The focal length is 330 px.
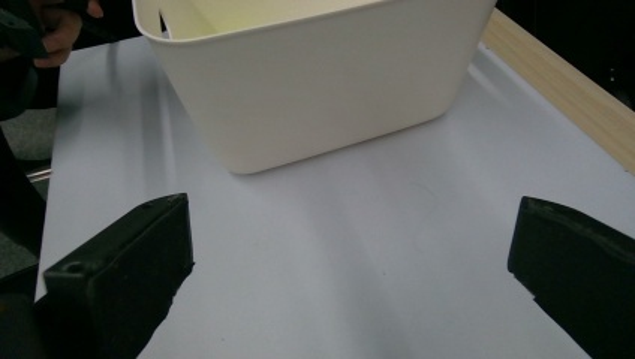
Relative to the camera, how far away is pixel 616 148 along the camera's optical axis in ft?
1.05

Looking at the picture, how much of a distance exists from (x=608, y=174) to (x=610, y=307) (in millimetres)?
304

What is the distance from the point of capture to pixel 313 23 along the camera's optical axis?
0.19 metres

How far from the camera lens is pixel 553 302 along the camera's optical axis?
0.07m

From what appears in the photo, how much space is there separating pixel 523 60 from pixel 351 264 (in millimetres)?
361

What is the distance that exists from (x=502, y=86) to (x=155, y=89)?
15.64 inches

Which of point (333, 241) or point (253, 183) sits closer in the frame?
point (333, 241)

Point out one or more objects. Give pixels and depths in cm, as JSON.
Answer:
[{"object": "wooden strip", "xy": [556, 83], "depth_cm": 38.8}]

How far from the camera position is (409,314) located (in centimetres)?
23.0

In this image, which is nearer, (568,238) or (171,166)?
(568,238)

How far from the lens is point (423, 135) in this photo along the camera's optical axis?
0.32m

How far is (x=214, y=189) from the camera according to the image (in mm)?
300

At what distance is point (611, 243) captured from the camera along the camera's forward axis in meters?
0.06

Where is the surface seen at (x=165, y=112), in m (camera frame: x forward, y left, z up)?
(0.360, 0.168, 0.074)

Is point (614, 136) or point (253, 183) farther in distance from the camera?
point (614, 136)

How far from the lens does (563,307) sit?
0.237ft

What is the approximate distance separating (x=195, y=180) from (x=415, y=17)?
9.03 inches

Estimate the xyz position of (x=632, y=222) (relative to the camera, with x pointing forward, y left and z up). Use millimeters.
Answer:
(261, -255, -35)
